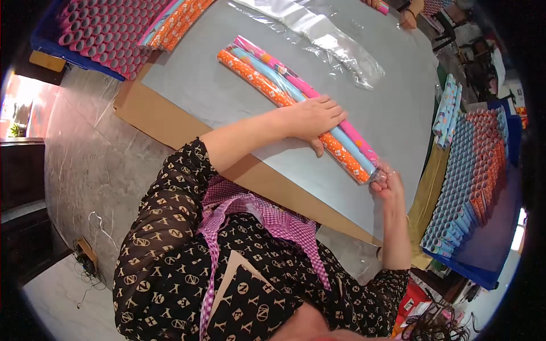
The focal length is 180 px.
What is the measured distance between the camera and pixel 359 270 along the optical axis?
1020 mm

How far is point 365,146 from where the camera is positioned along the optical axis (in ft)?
1.201

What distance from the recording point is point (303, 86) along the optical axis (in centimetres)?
35.6

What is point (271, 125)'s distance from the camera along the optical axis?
0.989 feet

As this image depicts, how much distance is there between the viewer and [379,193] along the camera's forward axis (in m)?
0.359

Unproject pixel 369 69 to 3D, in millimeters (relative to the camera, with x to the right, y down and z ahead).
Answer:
(285, -273, 358)

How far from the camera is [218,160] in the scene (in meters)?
0.292

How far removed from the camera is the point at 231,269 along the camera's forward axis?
16.2 centimetres

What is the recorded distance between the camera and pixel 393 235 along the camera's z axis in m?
0.308

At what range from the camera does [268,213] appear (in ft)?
0.990

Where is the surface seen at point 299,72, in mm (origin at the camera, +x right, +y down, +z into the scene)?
(88, -245, 391)

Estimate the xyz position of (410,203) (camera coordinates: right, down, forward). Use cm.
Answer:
(44.8, 10.5, 39.8)

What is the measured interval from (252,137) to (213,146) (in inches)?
2.69

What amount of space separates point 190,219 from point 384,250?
42.4cm
